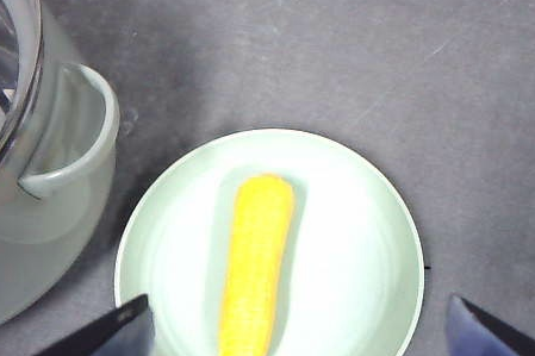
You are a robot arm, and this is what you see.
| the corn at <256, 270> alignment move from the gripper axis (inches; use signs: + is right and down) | (-1.1, 3.5) |
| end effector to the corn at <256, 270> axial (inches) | 7.3 |
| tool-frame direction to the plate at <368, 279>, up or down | down |
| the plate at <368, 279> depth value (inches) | 14.7 |
